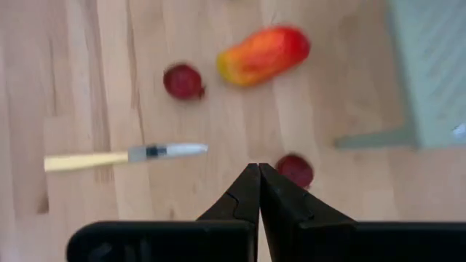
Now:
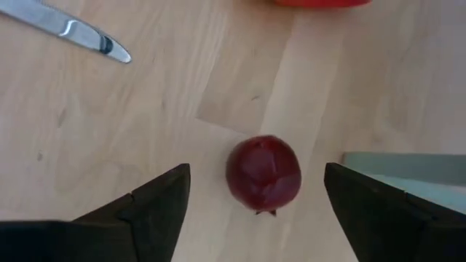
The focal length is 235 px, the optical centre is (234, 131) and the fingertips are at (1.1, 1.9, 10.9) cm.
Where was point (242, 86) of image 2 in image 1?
[264, 132]
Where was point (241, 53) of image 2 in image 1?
[256, 116]
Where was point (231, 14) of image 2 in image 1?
[241, 98]
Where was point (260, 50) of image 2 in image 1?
[263, 110]
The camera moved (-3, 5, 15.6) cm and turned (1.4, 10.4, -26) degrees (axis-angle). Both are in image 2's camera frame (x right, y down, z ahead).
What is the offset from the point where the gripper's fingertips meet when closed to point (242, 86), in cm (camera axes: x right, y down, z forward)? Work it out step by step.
Same point in image 1: (264, 132)
Lens distortion: small
Without the rotation = (264, 132) rotated by (-1.4, -10.4, 26) degrees = (218, 141)
Disparity in y = 141 - 86 = 55 px
Pixels from centre = 141 - 131 = 10 px
Depth = (focal length * move down - pixels from centre * move ahead) / disparity = (235 * 5 - 10 * 15.6) / 55 = (1175 - 156) / 55 = 1019 / 55 = 18.5 cm
Right of the camera = (x - centre x) * depth / focal length = (242 - 234) * 18.5 / 235 = 0.6 cm
Down from the camera = (y - centre y) * depth / focal length = (86 - 131) * 18.5 / 235 = -3.5 cm
Offset = (right, down, depth) - fingertips = (0.6, -3.5, 18.5) - (1.1, 1.9, 10.9) = (-0.5, -5.4, 7.6) cm
Would the fingertips close on that exact spot? no
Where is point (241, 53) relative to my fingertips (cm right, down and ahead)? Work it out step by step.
Same point in image 1: (256, 116)
Lens distortion: small
Without the rotation = (256, 116) rotated by (-1.4, -10.4, 26) degrees = (218, 123)
Disparity in y = 123 - 53 = 70 px
Pixels from centre = 123 - 131 = -8 px
Depth = (focal length * move down - pixels from centre * move ahead) / disparity = (235 * 5 - (-8) * 15.6) / 70 = (1175 - (-124.8)) / 70 = 1299.8 / 70 = 18.6 cm
Right of the camera = (x - centre x) * depth / focal length = (241 - 234) * 18.6 / 235 = 0.6 cm
Down from the camera = (y - centre y) * depth / focal length = (53 - 131) * 18.6 / 235 = -6.2 cm
Offset = (right, down, depth) - fingertips = (0.6, -6.2, 18.6) - (1.1, 1.9, 10.9) = (-0.5, -8.1, 7.7) cm
Would the fingertips close on that exact spot? no
